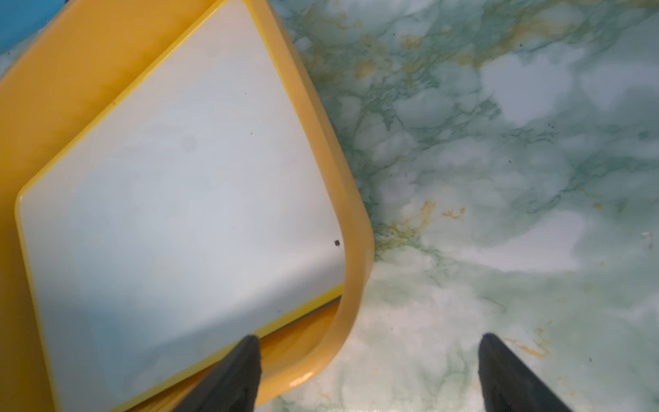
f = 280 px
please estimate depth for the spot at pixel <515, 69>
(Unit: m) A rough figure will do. Measured from the camera, the spot at pixel <515, 69> is 0.15 metres away.
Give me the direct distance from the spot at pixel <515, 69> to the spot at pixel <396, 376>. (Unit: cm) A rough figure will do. The Euclidean distance from the spot at pixel <515, 69> to the spot at pixel <396, 376> measures 19 centimetres.
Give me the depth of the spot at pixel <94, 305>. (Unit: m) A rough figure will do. Relative to the camera, the spot at pixel <94, 305> sits at a depth of 0.23 metres.
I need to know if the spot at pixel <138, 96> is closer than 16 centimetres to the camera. nope
